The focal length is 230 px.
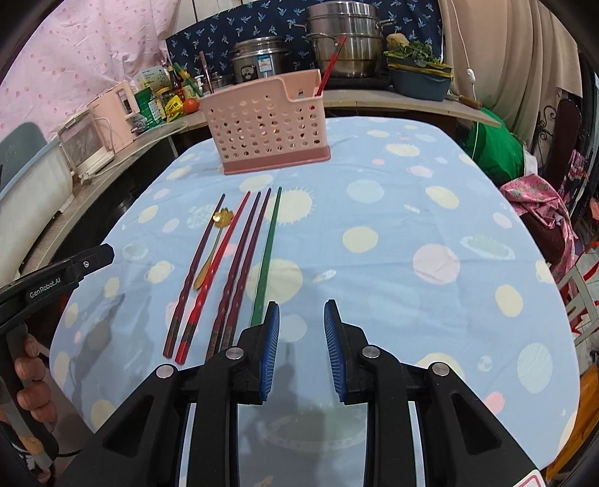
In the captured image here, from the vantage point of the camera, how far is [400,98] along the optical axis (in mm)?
553

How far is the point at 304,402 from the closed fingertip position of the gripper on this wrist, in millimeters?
66

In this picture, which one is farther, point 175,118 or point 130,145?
point 175,118

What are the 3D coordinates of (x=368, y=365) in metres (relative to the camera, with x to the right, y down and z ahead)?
(0.024, 0.039, 0.071)

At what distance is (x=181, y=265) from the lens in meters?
0.242

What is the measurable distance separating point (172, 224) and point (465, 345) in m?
0.375

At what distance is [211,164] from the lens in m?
0.427

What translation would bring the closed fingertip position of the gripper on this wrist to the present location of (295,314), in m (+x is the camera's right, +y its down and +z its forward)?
(-0.006, 0.014, 0.053)

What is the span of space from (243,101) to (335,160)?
0.554 feet

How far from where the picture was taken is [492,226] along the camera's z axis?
0.677 feet

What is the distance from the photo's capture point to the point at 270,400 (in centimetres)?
13.8

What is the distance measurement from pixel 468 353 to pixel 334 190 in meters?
0.238

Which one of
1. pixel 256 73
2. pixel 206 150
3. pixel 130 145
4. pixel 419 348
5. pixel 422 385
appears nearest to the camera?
pixel 422 385

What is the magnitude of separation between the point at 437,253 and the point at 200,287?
0.235 meters

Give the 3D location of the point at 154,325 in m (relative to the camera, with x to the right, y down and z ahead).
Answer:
(-0.147, 0.074, 0.191)

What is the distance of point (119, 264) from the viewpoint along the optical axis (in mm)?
263

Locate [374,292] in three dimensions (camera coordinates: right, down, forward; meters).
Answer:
(0.060, 0.034, 0.183)

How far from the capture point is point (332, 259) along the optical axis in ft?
0.700

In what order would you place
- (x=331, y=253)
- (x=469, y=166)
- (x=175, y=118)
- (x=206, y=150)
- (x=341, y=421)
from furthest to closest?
(x=175, y=118)
(x=206, y=150)
(x=469, y=166)
(x=331, y=253)
(x=341, y=421)

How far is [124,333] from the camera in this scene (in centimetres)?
18.6

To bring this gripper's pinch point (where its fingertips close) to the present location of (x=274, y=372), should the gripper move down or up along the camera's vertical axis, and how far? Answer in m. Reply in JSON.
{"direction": "down", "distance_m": 0.051}

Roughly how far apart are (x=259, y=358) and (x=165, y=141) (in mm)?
818

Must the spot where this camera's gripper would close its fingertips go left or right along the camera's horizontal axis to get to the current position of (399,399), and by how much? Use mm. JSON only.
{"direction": "right", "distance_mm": 28}

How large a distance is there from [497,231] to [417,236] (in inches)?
4.53

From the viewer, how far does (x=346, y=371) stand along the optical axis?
71 millimetres

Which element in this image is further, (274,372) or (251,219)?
(251,219)

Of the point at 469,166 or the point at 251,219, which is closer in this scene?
the point at 251,219
